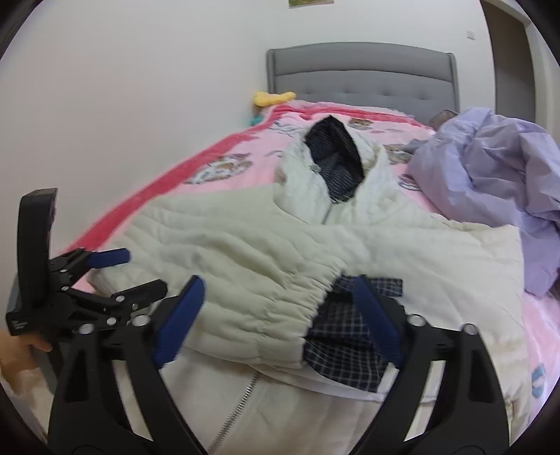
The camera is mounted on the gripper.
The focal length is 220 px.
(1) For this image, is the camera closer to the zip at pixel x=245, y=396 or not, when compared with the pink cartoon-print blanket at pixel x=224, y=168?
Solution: yes
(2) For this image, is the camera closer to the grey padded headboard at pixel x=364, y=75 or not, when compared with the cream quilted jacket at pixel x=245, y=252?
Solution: no
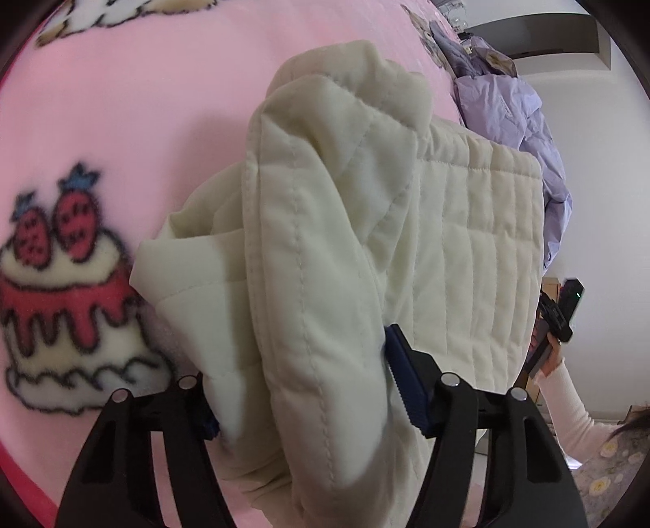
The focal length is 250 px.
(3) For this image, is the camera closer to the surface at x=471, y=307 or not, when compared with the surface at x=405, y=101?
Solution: no
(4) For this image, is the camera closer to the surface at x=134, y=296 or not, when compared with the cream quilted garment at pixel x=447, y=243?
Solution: yes
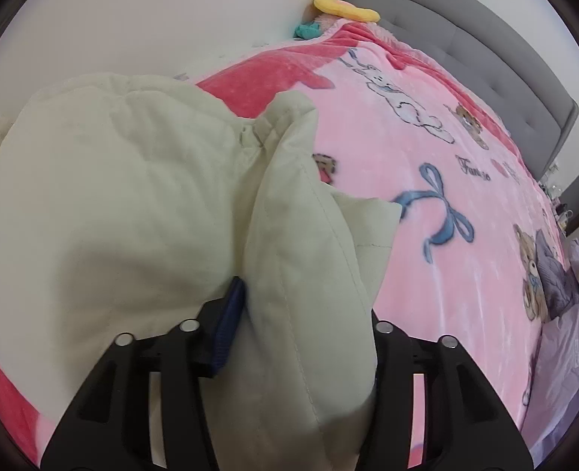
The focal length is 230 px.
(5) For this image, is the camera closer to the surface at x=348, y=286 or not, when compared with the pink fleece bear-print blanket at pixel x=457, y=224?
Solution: yes
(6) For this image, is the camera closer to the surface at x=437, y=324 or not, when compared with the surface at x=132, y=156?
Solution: no
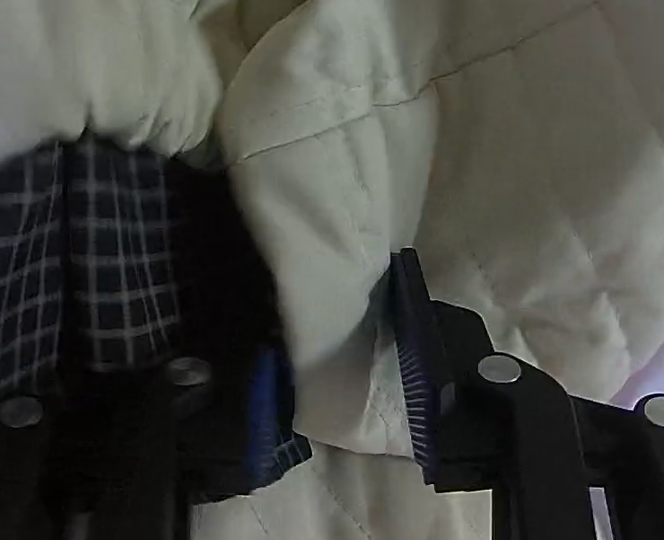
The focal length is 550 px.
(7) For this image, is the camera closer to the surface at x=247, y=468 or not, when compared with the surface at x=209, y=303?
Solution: yes
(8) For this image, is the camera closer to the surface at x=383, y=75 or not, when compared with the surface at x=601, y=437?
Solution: no
